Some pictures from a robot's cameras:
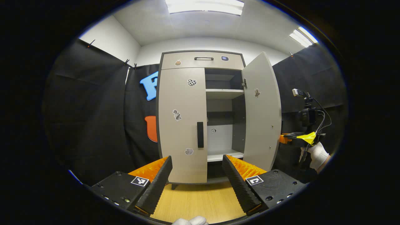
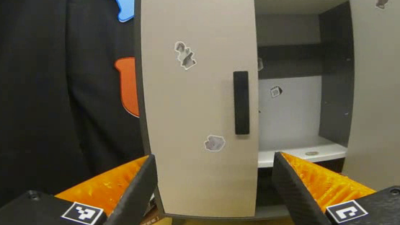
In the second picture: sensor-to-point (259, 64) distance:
27.0 inches
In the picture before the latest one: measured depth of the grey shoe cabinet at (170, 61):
19.1 inches
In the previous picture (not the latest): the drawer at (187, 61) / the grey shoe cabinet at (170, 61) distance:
4.0 inches
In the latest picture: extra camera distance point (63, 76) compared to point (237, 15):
18.0 inches
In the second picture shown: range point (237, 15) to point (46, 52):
31.6 inches
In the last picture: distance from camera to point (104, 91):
37.2 inches
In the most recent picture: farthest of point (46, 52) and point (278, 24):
Point (46, 52)
